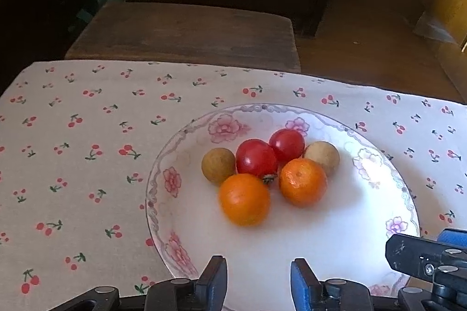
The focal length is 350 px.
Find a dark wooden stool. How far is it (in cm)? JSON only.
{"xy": [125, 31], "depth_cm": 38.0}
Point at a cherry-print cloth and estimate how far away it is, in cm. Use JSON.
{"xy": [37, 217], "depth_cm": 21.2}
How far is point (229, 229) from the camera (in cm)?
23.4
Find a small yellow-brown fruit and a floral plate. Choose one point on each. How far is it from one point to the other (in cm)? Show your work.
Small yellow-brown fruit: at (217, 163), depth ≈ 24.1 cm
Floral plate: at (367, 204), depth ≈ 26.2 cm
Offset in the image plane ≈ 11.7 cm
Depth offset = 26.2 − 24.1 = 2.1 cm
Total distance = √(offset in the image plane² + depth offset²) = √(11.7² + 2.1²) = 11.9 cm
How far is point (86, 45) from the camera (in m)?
0.353
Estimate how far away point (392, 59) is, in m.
0.993
